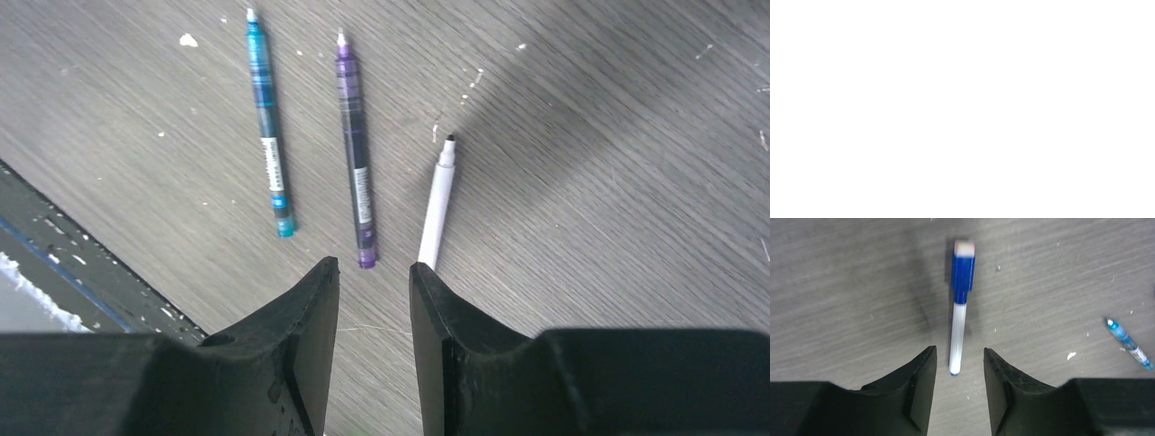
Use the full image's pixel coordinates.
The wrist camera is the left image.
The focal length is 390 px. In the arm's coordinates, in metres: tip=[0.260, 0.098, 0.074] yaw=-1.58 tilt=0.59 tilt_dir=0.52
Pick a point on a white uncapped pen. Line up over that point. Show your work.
White uncapped pen: at (436, 204)
Where the gripper would land: (414, 214)
Offset right in the picture ≈ 0.013 m
Offset up in the picture ≈ 0.010 m
Picture right, in the arm's axes = (cos(yaw), sin(yaw)) = (cos(-1.58), sin(-1.58)) = (-0.009, -1.000)
Picture up, in the arm's axes = (-sin(yaw), cos(yaw)) = (1.000, -0.009)
Move = offset right · picture right + offset up · picture up = 0.013 · (-0.009, -1.000) + 0.010 · (1.000, -0.009) = (0.010, -0.013) m
Target = tip + move = (0.260, 0.098) + (0.010, -0.013) = (0.270, 0.085) m
Length of the move = √(0.010² + (-0.013)²) = 0.016 m
Lined up before moving (within 0.02 m)? 0.016 < 0.02, so yes
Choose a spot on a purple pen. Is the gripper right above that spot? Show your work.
Purple pen: at (353, 145)
Where the gripper would land: (414, 214)
Offset right in the picture ≈ -0.029 m
Offset up in the picture ≈ 0.037 m
Picture right, in the arm's axes = (cos(yaw), sin(yaw)) = (cos(-1.58), sin(-1.58)) = (-0.009, -1.000)
Picture up, in the arm's axes = (-sin(yaw), cos(yaw)) = (1.000, -0.009)
Move = offset right · picture right + offset up · picture up = -0.029 · (-0.009, -1.000) + 0.037 · (1.000, -0.009) = (0.037, 0.029) m
Target = tip + move = (0.260, 0.098) + (0.037, 0.029) = (0.297, 0.127) m
Length of the move = √(0.037² + 0.029²) = 0.047 m
Lined up (within 0.02 m)? 0.047 ≥ 0.02, so no
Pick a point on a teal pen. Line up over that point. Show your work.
Teal pen: at (270, 128)
Where the gripper would land: (414, 214)
Offset right in the picture ≈ -0.076 m
Offset up in the picture ≈ 0.043 m
Picture right, in the arm's axes = (cos(yaw), sin(yaw)) = (cos(-1.58), sin(-1.58)) = (-0.009, -1.000)
Picture up, in the arm's axes = (-sin(yaw), cos(yaw)) = (1.000, -0.009)
Move = offset right · picture right + offset up · picture up = -0.076 · (-0.009, -1.000) + 0.043 · (1.000, -0.009) = (0.044, 0.076) m
Target = tip + move = (0.260, 0.098) + (0.044, 0.076) = (0.304, 0.174) m
Length of the move = √(0.044² + 0.076²) = 0.088 m
Lined up before moving (within 0.02 m)? 0.088 ≥ 0.02, so no
